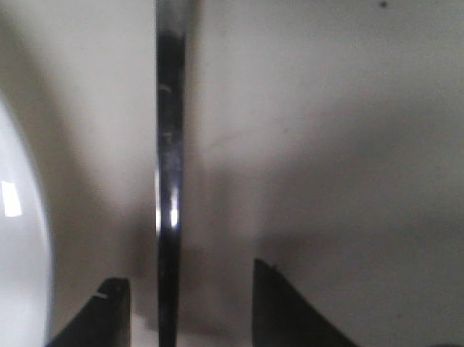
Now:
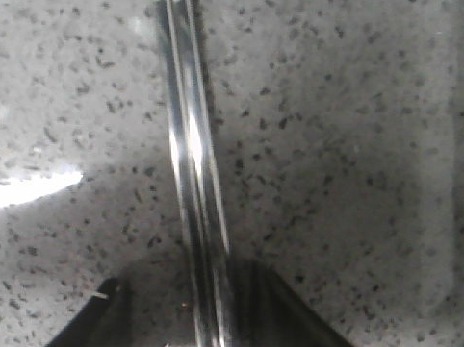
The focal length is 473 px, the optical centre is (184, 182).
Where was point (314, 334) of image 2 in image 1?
on the gripper
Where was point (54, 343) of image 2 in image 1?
on the gripper
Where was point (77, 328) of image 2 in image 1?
on the gripper
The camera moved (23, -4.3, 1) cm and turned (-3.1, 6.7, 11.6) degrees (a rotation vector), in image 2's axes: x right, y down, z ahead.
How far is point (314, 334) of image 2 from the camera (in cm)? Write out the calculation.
Match in image 1: it moves with the camera, so can't triangulate
Depth by eye ≈ 8.4 cm
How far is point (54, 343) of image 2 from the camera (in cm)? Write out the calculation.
Match in image 1: it moves with the camera, so can't triangulate
Depth by eye ≈ 8.3 cm
